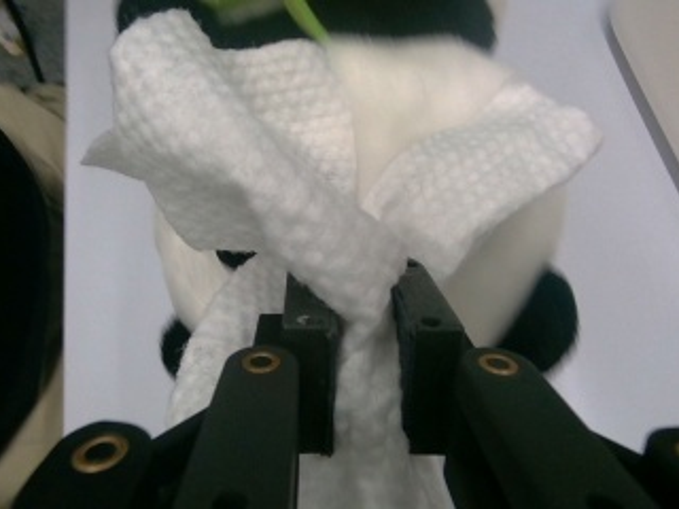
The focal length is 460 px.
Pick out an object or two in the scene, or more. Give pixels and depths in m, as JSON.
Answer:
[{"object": "white wipe", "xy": [323, 213], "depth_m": 0.083}]

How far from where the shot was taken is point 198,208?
93 millimetres

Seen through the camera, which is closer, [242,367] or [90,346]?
[242,367]

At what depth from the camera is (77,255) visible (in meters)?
0.21

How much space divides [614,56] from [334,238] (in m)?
0.27

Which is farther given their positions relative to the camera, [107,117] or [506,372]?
[107,117]

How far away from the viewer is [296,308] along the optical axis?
0.273 ft

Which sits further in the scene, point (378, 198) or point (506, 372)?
point (378, 198)

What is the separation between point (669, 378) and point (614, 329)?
0.094 ft

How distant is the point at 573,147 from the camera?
0.12 meters

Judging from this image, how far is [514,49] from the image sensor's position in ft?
0.90

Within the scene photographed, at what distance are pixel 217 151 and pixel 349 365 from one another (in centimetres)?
4.6

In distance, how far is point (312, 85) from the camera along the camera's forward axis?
0.382 ft

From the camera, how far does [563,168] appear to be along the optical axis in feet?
0.39

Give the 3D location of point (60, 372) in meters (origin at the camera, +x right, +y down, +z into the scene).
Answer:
(-0.190, 0.080, 0.300)

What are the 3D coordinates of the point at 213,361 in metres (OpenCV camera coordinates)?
(-0.027, 0.023, 0.096)

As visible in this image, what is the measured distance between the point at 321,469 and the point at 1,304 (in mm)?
287

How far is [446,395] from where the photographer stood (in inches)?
3.06
